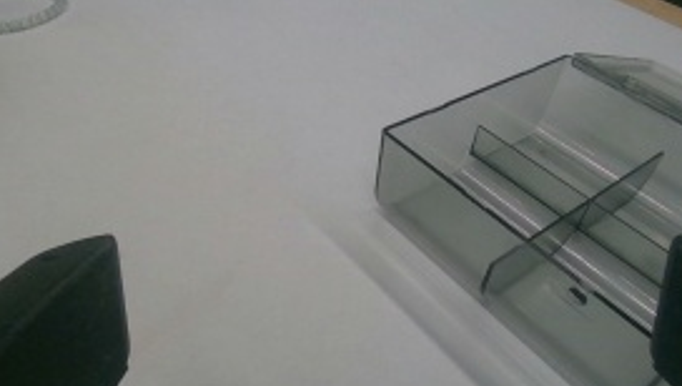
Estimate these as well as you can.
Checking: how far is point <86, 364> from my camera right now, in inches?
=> 2.9 in
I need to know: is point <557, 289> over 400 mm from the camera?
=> no
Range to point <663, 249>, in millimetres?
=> 236 mm
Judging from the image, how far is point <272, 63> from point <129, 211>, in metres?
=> 0.140 m
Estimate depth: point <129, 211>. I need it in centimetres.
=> 22.6 cm
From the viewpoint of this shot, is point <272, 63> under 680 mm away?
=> yes
